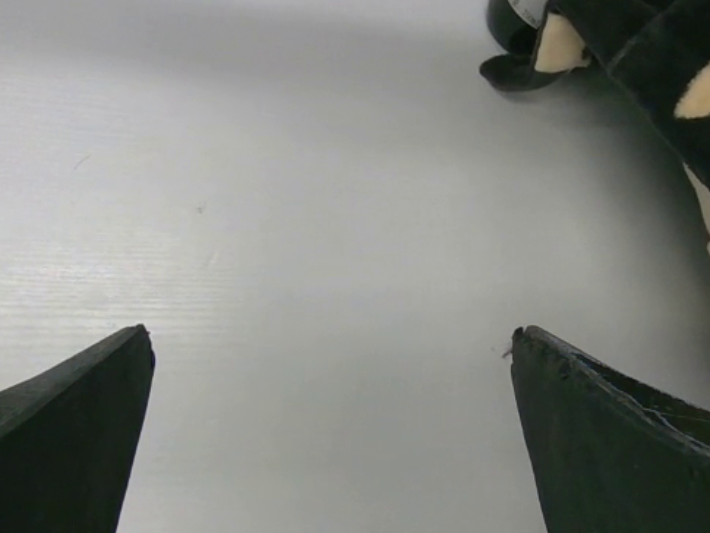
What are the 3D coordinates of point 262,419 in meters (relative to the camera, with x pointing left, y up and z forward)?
(0.051, -0.085, 0.349)

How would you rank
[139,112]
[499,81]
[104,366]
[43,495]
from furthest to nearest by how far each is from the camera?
[499,81], [139,112], [104,366], [43,495]

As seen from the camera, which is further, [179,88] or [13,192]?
[179,88]

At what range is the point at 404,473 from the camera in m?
0.360

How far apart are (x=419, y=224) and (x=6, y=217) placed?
0.247 m

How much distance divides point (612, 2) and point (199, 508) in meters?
0.373

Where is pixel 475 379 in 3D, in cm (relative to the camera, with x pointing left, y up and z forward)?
(-7.3, -6.9, 39.0)

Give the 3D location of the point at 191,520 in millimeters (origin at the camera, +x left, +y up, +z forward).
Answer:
(85, -131, 323)

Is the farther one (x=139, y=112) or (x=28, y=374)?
(x=139, y=112)

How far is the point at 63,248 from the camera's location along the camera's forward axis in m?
0.351

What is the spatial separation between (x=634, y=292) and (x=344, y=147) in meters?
0.223

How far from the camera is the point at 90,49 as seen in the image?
15.55 inches

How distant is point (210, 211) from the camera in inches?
14.98

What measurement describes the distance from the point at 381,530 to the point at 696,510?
0.975ft

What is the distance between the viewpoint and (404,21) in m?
0.467

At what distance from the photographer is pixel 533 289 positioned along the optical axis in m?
0.421

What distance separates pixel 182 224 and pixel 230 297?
0.053m

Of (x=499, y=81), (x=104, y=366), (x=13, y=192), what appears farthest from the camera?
(x=499, y=81)

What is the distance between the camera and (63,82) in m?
0.383

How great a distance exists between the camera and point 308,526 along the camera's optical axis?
337 millimetres

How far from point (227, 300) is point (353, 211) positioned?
10.0 cm

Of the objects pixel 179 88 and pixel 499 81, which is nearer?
pixel 179 88

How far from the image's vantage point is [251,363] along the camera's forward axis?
1.172 feet
